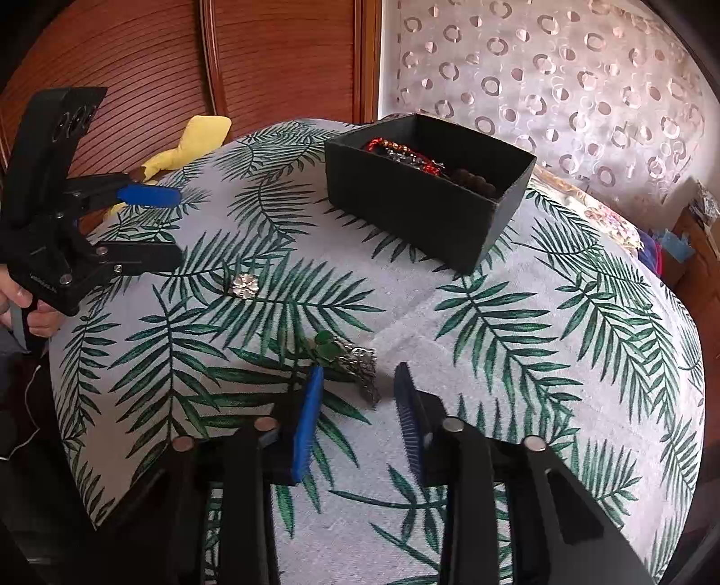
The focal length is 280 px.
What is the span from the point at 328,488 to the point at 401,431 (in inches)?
1.63

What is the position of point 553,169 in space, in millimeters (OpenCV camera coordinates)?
(1357, -935, 1408)

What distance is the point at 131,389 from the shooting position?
121mm

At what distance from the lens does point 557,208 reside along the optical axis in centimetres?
23.3

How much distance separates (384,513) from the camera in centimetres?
9.2

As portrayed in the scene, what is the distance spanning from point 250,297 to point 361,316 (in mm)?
69

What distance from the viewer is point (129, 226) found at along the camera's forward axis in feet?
0.741

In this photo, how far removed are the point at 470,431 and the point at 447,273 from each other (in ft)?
0.381

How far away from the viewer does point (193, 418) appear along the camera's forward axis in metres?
0.115

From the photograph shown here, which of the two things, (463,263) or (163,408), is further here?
(463,263)

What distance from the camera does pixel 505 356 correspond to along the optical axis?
13.5cm

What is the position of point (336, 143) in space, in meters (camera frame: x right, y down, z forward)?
(-0.015, -0.110, 0.168)

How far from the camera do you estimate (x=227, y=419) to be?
0.381 ft

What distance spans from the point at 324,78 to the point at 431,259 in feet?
3.826

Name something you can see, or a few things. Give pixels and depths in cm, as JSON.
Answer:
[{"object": "black box", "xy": [428, 198], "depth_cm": 15.0}]

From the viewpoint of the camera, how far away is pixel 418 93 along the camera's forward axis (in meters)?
1.650

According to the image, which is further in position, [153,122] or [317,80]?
[317,80]

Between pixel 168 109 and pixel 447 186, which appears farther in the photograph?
pixel 168 109
